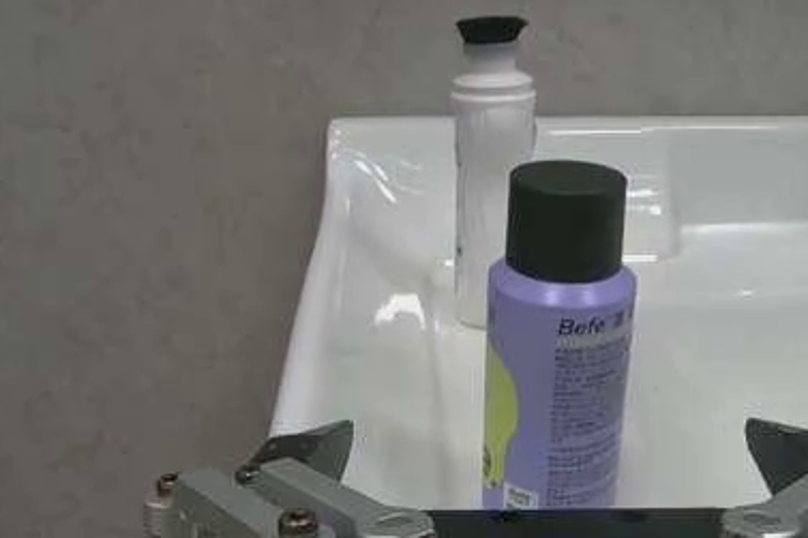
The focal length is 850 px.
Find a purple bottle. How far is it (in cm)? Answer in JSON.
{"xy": [558, 339], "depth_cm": 24.0}
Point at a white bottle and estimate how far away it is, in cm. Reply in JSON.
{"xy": [494, 172], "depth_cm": 39.0}
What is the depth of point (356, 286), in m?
0.406
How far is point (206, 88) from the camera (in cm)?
51.9
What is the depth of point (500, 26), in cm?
37.7
